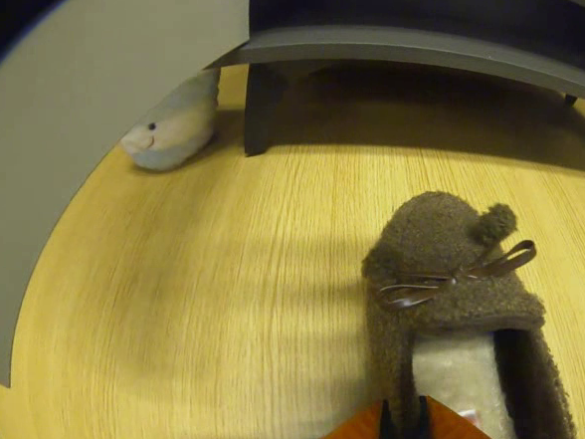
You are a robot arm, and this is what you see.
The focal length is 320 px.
> Checking: how far is the point at 547,178 from my camera right now?
A) 54 centimeters
B) 25 centimeters
C) 11 centimeters
B)
> Determine whether the point at 438,434 or the point at 285,180 is closer to the camera.
A) the point at 285,180
B) the point at 438,434
B)
> camera to the point at 459,61 distance pls
A) 19 centimeters
B) 87 centimeters
C) 40 centimeters
A)
> Tell me how far it is between the point at 438,434 and the point at 270,376.
A) 11 centimeters
B) 16 centimeters
A)
> Say whether the point at 270,376 sits closer to the lens than the point at 393,34 does.
A) Yes
B) No
A)
> In this picture, how far from the camera is the point at 308,199?
A) 26 centimeters
B) 14 centimeters
A)
> Between the point at 459,61 and the point at 547,178, what's the distance?
A) 18 centimeters
B) 31 centimeters
C) 6 centimeters
D) 10 centimeters
A)
